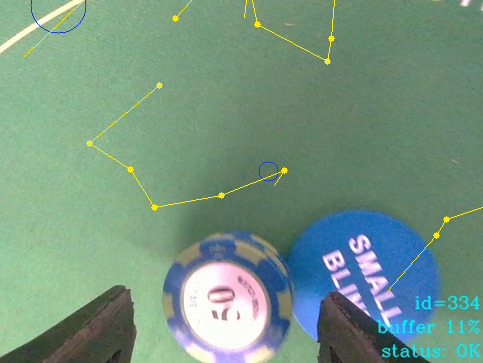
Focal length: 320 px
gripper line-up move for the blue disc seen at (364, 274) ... 4.4 cm to the right; 0.4 cm up
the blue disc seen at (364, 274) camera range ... 10.2 cm
